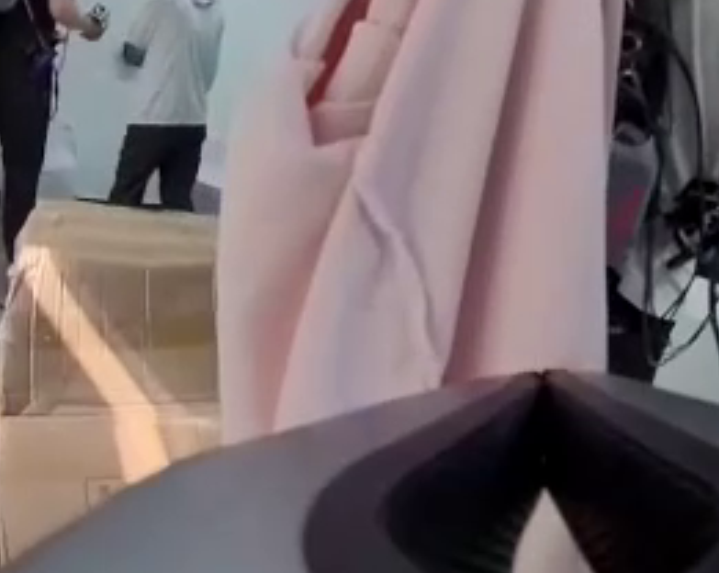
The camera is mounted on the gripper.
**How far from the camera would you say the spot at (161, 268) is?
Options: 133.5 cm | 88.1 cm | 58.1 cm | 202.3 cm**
88.1 cm

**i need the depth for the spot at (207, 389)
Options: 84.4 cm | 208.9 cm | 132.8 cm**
84.4 cm

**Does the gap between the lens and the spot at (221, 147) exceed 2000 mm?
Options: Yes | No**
Yes

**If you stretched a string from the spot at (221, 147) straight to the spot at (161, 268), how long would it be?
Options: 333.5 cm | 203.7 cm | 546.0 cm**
203.7 cm

